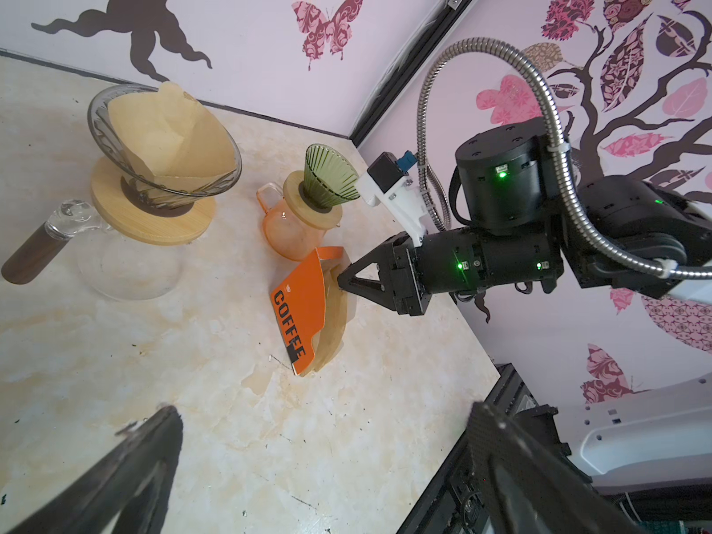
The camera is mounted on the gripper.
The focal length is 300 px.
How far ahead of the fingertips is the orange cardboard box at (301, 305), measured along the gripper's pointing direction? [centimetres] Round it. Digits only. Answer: 25
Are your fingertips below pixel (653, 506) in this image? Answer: no
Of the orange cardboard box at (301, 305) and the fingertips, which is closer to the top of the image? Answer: the orange cardboard box at (301, 305)
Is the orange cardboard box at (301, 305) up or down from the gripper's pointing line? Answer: down
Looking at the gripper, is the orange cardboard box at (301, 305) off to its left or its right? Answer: left
